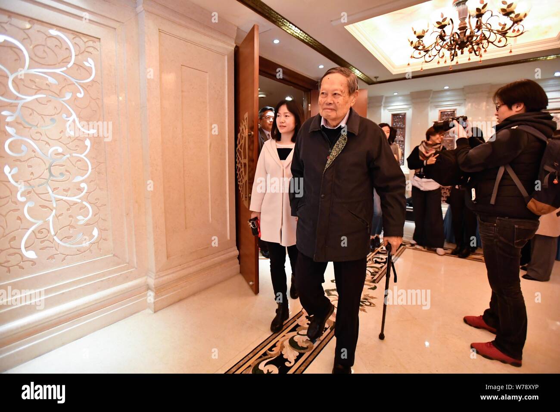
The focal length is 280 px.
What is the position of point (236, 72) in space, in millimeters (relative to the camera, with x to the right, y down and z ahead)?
(-439, -1356, 2855)

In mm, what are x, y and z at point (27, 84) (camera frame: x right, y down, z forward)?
(-1445, -696, 1611)

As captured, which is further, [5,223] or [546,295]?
[546,295]

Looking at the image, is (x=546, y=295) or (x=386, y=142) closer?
(x=386, y=142)

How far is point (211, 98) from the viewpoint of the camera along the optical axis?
2.58 meters

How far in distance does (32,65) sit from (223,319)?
6.56 ft

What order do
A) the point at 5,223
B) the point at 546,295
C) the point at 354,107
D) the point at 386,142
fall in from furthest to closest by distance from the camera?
the point at 354,107, the point at 546,295, the point at 5,223, the point at 386,142

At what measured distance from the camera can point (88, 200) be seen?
192cm

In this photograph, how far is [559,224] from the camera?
2.67 meters

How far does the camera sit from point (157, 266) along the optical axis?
2.27 m

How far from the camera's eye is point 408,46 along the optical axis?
177 inches

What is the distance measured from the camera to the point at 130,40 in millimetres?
2041

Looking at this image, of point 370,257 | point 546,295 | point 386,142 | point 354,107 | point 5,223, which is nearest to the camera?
point 386,142

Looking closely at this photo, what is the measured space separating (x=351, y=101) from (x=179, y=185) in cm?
162

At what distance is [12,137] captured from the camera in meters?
1.58

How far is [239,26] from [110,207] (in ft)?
6.98

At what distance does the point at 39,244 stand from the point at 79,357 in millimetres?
731

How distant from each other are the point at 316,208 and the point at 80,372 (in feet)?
5.26

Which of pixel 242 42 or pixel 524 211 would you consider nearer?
pixel 524 211

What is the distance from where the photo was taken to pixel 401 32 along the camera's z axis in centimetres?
407

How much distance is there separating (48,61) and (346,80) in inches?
68.8

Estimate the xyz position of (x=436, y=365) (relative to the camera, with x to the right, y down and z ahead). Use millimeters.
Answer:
(903, 920, 1629)

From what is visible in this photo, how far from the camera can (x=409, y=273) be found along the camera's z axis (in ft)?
9.76
